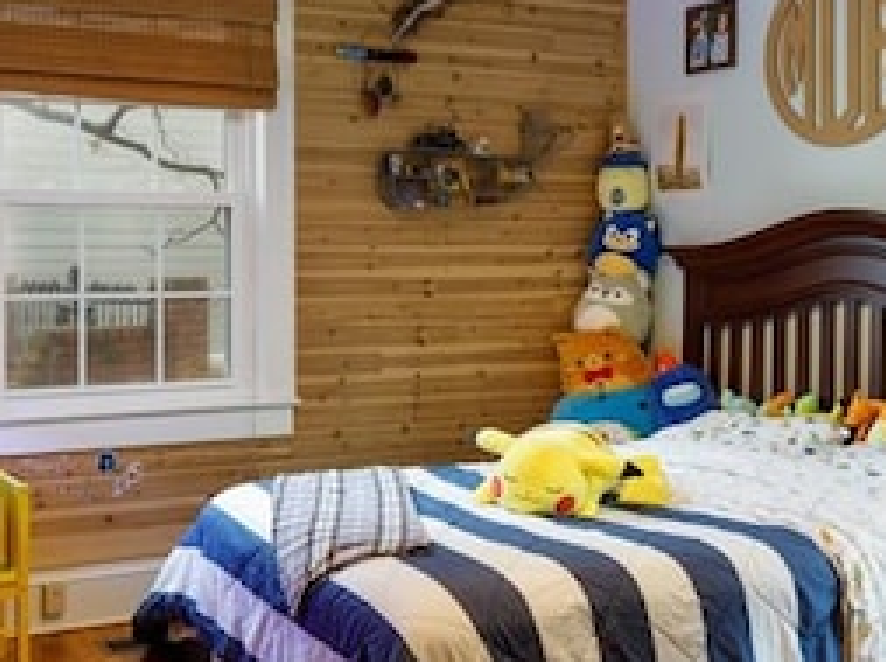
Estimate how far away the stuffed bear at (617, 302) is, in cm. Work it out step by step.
Endpoints: (572, 311), (653, 311)
Real span ≈ 30.4 cm
Apparent span = 653 − 572 = 81 px
Focal length ≈ 1290 px
Depth = focal length × real span ÷ apparent span = 1290 × 30.4 ÷ 81 = 484.1 cm
